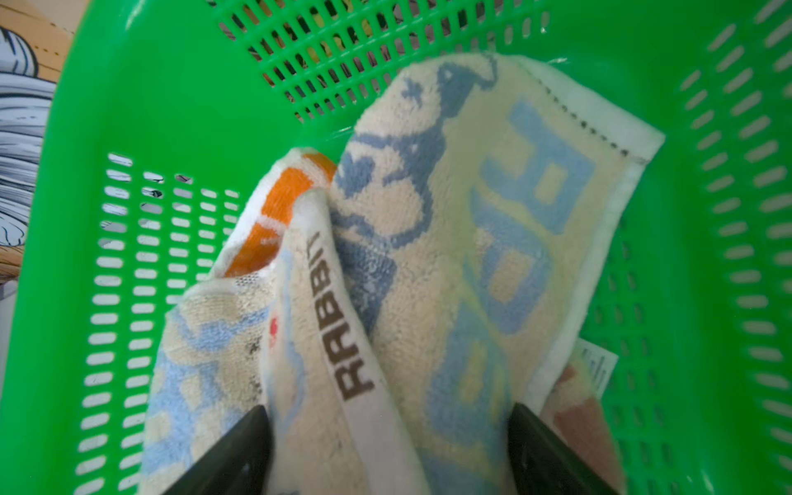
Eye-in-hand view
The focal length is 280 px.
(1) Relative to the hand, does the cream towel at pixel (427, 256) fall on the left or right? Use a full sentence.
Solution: In the photo, the cream towel at pixel (427, 256) is found to the right of the gripper.
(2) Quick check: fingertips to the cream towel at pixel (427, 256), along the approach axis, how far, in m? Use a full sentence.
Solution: Counting only the direction the gripper points, the cream towel at pixel (427, 256) is ahead of the jaw tips by 0.009 meters.
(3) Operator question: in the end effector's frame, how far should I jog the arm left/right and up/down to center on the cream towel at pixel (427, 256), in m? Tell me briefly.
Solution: The gripper should go 0.012 meters right and 0.053 meters up.
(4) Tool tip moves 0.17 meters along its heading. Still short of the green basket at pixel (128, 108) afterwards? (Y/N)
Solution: N
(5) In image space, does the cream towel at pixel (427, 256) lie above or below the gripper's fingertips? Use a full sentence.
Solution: In the shot, the cream towel at pixel (427, 256) is above the gripper's fingertips.
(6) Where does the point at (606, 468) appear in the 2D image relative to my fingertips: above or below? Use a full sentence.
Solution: In the 2D image, the point at (606, 468) is below the fingertips.
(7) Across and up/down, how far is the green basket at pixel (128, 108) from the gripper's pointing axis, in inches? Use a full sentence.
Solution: It's 4.4 inches left and 3.5 inches up in the gripper's frame.
